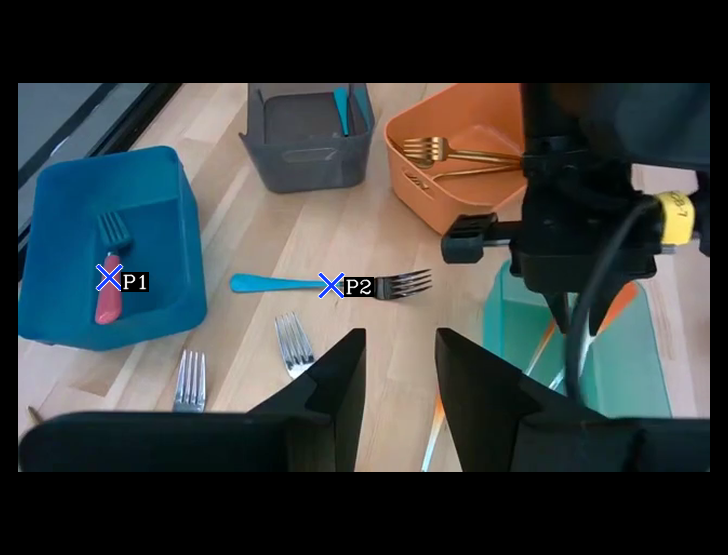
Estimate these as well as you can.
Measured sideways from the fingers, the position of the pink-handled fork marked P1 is 23.4 cm left.
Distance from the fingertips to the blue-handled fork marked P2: 25.3 cm.
